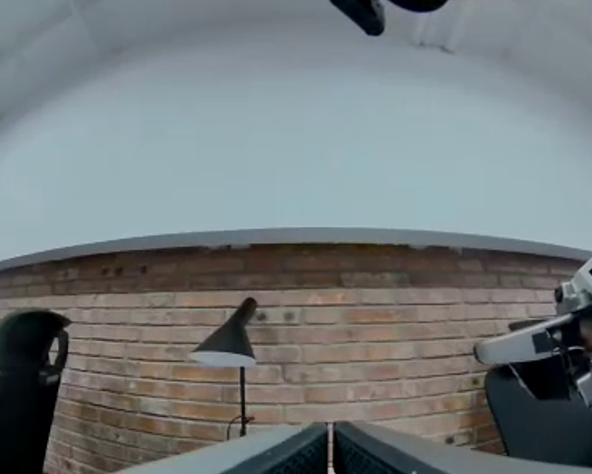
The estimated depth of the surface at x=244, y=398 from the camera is 56 cm.
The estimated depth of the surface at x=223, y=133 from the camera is 93 cm.
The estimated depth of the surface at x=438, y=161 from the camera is 82 cm.
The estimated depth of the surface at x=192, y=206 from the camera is 78 cm.
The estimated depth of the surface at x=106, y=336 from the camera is 75 cm.
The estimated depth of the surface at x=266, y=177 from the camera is 81 cm.
